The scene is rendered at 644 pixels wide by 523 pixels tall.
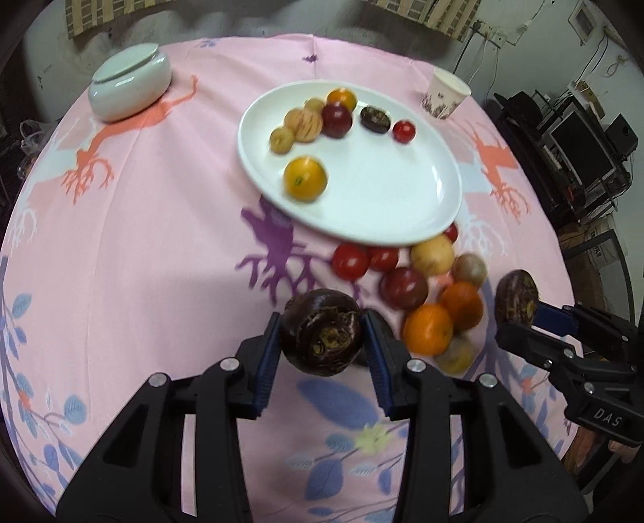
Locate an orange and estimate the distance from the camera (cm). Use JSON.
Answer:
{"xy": [428, 329], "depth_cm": 17.4}

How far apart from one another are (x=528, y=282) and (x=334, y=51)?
0.52 metres

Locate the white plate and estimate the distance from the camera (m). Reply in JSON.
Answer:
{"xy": [362, 193], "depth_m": 0.245}

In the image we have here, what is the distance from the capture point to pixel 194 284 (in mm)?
180

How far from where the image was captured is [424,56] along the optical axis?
0.76 metres

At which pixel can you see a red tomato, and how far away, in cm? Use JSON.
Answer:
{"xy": [350, 262], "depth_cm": 19.5}

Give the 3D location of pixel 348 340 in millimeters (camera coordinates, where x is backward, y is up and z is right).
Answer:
(-105, -38, 12)

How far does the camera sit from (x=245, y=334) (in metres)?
0.18

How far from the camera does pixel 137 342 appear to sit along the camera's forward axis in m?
0.15

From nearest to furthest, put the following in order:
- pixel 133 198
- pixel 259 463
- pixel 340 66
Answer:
1. pixel 259 463
2. pixel 133 198
3. pixel 340 66

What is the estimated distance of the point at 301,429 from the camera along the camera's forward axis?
156mm

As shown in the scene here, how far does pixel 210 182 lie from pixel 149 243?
0.271 feet

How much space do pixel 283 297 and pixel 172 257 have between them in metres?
0.10

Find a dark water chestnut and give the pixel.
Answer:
[320,331]

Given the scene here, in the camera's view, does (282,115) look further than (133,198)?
Yes

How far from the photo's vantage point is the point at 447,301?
19.6 centimetres

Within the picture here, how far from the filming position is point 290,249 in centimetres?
20.4

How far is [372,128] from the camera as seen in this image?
0.28 meters

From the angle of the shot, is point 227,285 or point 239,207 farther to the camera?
point 239,207

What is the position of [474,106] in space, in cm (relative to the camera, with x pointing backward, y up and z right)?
(-43.4, 36.4, 37.1)

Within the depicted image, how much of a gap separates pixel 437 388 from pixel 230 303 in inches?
6.30
